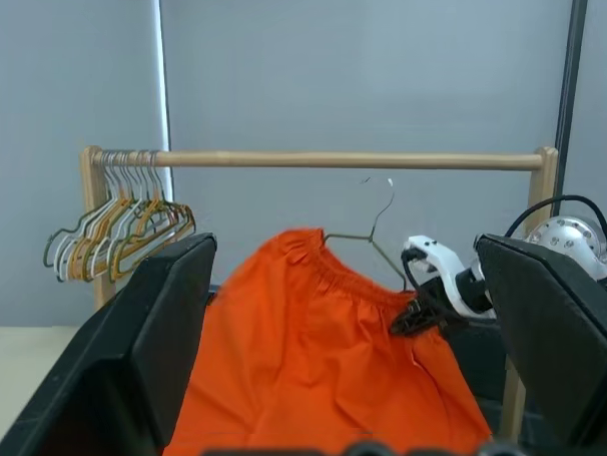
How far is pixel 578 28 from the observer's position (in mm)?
1065

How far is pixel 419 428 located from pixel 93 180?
633mm

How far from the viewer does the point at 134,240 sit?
24.83 inches

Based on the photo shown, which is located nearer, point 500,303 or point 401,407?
point 500,303

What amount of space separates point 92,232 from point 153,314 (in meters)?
0.65

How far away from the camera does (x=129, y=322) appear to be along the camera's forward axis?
6.5 centimetres

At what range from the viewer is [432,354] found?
0.48 metres

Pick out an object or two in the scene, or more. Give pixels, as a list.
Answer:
- wire hanger [372, 234]

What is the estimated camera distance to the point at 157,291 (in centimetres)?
7.1

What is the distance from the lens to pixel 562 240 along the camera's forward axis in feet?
1.20

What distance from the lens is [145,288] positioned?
0.07 m

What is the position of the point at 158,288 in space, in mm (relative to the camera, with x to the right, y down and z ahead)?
(-27, 11, 72)

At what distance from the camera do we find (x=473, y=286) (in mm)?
393

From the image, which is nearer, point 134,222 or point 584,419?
point 584,419

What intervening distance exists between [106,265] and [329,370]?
1.180ft

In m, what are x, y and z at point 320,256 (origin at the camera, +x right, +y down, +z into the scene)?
(0.022, 0.038, 0.533)

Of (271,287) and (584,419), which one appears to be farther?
(271,287)

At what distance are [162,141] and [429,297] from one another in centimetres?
124.8
